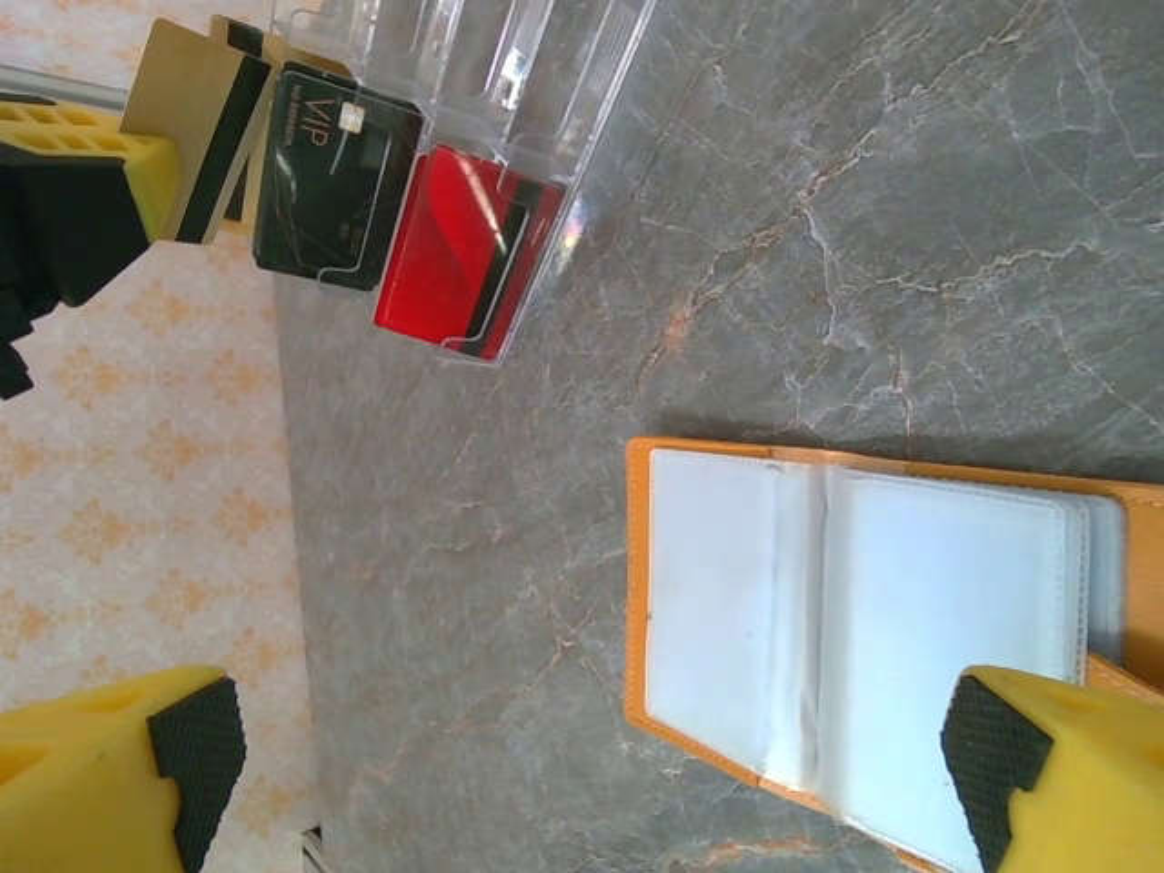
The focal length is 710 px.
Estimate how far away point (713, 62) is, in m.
0.23
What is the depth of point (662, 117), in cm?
24.7
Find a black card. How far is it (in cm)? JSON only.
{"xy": [341, 140], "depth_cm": 29.1}
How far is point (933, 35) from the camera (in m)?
0.17
